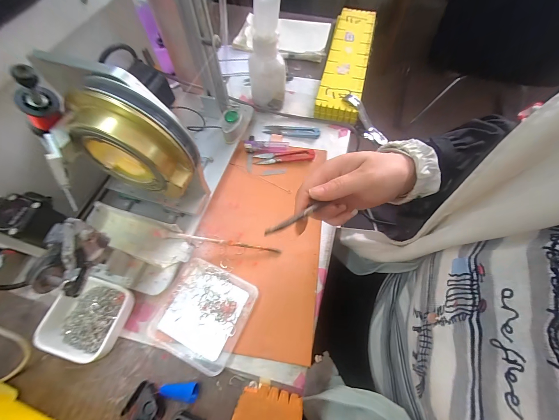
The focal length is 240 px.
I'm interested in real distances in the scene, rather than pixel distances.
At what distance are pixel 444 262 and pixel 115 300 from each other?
37.0 centimetres

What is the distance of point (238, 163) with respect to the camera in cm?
41.1

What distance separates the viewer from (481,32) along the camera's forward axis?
0.930m

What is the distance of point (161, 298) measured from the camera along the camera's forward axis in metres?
0.312

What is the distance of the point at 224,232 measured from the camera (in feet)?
1.171

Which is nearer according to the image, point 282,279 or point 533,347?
point 533,347

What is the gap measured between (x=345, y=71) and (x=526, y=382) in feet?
1.686

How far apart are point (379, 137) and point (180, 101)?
1.263 feet

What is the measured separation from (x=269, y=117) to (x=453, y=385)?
1.452ft

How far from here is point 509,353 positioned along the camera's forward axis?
0.170m

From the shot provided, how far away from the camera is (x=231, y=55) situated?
1.731 ft

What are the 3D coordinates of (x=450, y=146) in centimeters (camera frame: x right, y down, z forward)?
(19.6, -7.3, 28.1)

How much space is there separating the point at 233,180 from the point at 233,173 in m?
0.014

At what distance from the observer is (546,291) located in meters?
0.168

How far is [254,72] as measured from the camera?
0.396 metres

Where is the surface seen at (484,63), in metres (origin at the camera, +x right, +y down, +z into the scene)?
(0.869, -0.622, 1.038)

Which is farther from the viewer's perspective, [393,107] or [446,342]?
[393,107]

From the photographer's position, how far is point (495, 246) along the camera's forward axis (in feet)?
0.655

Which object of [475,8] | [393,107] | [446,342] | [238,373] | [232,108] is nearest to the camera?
[446,342]

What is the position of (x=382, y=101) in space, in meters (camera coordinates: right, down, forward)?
(0.725, -0.766, 1.725)

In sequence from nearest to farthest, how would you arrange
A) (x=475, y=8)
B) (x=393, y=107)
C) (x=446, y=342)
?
(x=446, y=342), (x=475, y=8), (x=393, y=107)

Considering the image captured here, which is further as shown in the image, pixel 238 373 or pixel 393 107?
pixel 393 107

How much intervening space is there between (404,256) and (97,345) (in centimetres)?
36.5
